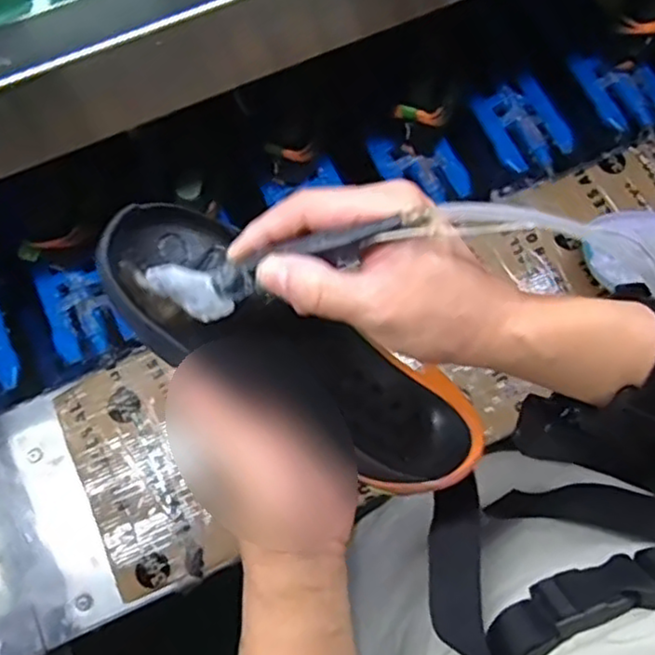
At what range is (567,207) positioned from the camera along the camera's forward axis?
785 millimetres

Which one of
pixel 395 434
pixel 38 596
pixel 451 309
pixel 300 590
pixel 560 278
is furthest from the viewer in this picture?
pixel 560 278

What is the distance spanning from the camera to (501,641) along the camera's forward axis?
34.3 centimetres

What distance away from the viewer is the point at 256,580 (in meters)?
0.362

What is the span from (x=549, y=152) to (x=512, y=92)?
0.306ft

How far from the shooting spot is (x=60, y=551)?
0.687 metres

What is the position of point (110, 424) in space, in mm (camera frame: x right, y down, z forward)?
(-226, 101, 709)

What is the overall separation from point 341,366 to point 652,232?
1.695ft

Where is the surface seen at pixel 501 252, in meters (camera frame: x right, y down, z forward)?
(0.196, -0.085, 0.767)

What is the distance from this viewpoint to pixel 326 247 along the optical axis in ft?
1.028

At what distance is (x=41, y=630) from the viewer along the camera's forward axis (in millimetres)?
663

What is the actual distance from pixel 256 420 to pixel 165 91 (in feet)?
1.875

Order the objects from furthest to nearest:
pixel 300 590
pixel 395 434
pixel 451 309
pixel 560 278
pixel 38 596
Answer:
1. pixel 560 278
2. pixel 38 596
3. pixel 395 434
4. pixel 300 590
5. pixel 451 309

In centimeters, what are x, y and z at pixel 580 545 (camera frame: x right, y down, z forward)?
(14.5, 12.5, 39.1)

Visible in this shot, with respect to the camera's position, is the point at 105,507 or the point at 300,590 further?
the point at 105,507

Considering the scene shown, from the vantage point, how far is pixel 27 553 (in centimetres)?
68.8

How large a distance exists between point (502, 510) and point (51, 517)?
0.456 metres

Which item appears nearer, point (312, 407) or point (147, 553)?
point (312, 407)

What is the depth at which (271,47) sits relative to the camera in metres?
0.830

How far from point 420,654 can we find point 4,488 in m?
0.492

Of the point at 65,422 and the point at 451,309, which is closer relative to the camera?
the point at 451,309

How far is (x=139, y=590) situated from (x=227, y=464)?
14.49 inches

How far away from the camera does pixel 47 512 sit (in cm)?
69.7
